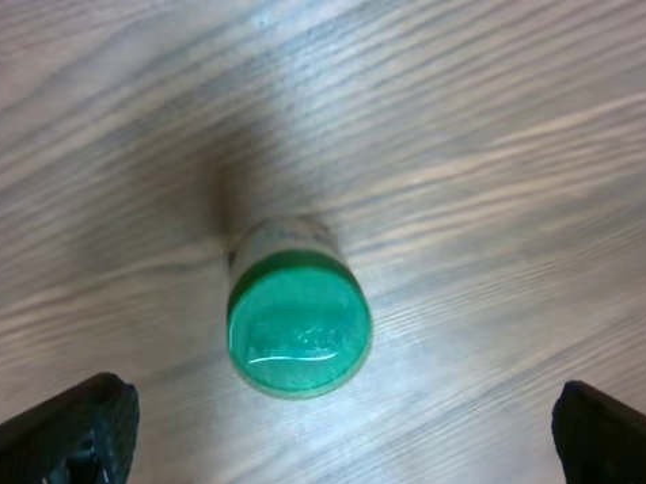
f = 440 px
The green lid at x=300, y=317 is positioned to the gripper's left.
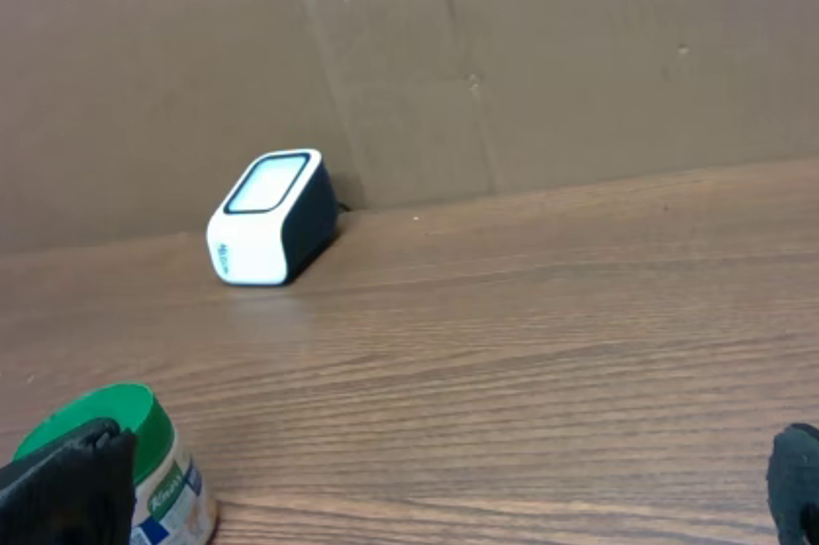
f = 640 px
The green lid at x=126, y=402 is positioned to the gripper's left.
